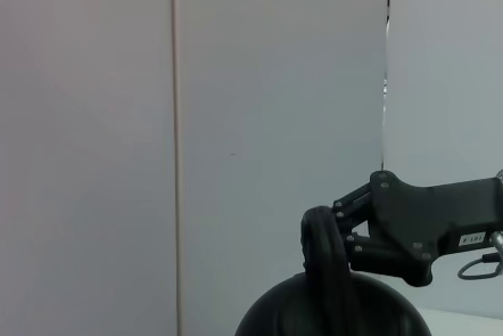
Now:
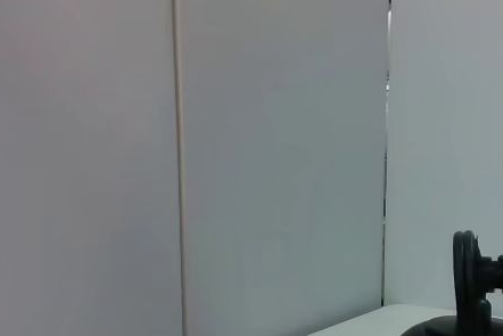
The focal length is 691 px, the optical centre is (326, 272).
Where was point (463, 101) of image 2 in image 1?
[459, 105]
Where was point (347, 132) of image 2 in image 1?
[343, 134]
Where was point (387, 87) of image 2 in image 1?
[384, 90]
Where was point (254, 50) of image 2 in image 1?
[251, 52]
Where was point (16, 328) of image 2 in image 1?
[11, 321]
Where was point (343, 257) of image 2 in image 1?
hidden
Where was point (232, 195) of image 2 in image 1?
[227, 194]
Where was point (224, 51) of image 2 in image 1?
[221, 52]
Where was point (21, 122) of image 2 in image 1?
[18, 119]
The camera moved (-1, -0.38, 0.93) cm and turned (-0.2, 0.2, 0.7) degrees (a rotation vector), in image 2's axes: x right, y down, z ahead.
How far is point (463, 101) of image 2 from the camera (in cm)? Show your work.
Same point in image 1: (459, 105)
Lens distortion: small
Corrected for the turn = (459, 105) rotated by (0.2, -0.2, -0.7) degrees = (455, 101)
Parallax in x = 455 - 463 = -8 px, too small to triangulate
Estimated depth ≈ 89.5 cm
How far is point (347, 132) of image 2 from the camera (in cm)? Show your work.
Same point in image 1: (343, 134)
Lens distortion: small
Corrected for the turn = (343, 134) rotated by (0.2, -0.2, -0.7) degrees = (339, 131)
Parallax in x = 339 - 347 = -8 px, too small to triangulate
Estimated depth ≈ 85.6 cm
